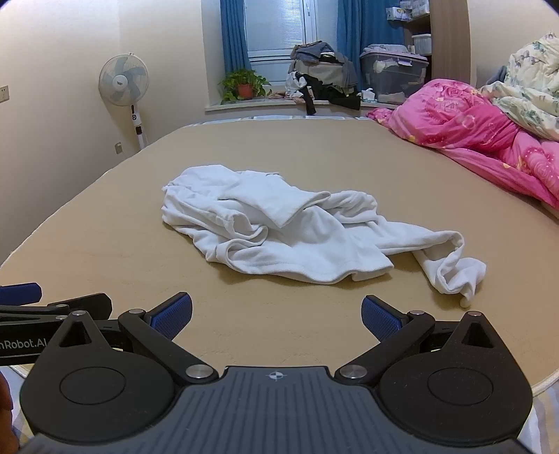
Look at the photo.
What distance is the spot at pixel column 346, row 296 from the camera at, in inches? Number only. 12.6
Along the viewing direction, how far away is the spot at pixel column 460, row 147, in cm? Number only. 78.5
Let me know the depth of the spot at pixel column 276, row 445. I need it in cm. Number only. 3.7
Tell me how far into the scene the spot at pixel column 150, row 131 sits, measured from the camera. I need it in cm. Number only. 201.1
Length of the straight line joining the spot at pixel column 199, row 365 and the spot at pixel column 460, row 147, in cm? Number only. 108.5
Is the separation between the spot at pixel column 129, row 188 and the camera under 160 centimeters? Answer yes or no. Yes.
